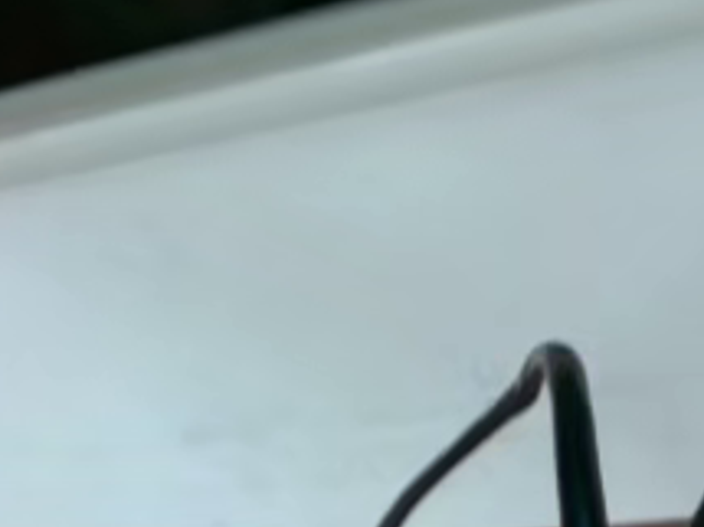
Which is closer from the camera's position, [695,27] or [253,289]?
[695,27]

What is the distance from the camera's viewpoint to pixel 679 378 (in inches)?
22.40

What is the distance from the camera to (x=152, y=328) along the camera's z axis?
64.8 cm

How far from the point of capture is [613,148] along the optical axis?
47.2cm

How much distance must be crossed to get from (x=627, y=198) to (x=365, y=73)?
13.1 centimetres

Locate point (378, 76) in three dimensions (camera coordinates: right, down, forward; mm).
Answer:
(14, -81, 485)

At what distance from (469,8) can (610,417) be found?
263 mm

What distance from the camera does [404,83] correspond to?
0.482 meters

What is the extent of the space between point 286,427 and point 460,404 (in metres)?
0.120

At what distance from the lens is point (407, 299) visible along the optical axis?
0.576m

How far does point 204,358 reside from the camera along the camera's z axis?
2.146 feet

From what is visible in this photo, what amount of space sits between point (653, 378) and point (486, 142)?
0.179 metres

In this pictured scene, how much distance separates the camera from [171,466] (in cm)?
75.2

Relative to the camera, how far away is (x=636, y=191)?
48.6cm

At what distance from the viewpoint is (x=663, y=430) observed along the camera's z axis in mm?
603

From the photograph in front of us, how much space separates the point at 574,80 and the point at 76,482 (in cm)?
50.0

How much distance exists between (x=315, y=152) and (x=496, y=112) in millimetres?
91

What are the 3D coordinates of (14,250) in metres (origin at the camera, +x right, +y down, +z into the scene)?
(-0.175, -0.005, 0.627)

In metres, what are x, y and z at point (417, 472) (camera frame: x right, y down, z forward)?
(0.044, 0.136, 0.691)
